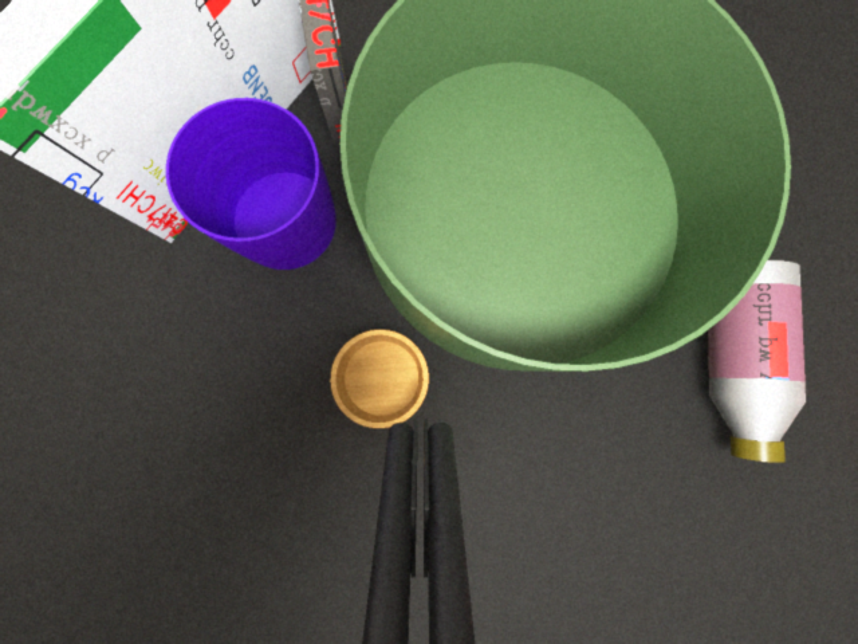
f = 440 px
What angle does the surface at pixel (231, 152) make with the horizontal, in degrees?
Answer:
87°
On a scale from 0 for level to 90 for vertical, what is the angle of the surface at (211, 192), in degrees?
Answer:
87°
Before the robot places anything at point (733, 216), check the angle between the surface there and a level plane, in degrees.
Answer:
90°
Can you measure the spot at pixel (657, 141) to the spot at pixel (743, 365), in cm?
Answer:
18.0cm
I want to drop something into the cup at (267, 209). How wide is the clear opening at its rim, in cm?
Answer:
8.2cm
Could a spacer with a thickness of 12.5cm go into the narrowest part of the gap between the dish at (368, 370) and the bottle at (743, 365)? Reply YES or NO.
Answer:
YES
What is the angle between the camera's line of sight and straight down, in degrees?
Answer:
7°
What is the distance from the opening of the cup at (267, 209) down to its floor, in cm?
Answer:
8.4cm
